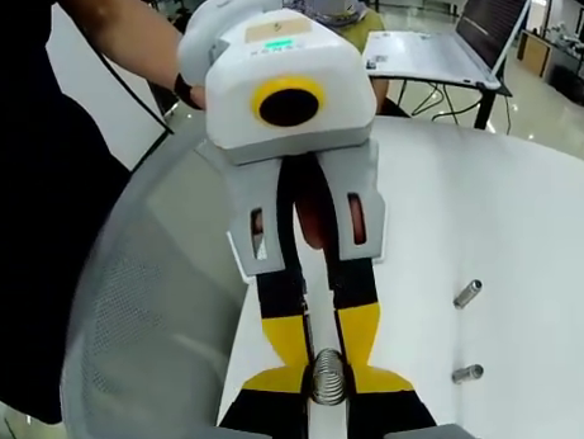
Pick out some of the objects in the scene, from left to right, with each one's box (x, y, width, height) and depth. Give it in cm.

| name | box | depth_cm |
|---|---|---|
| small metal cylinder | [452, 364, 32, 20] | 20.6 |
| small metal cylinder | [454, 279, 29, 31] | 25.0 |

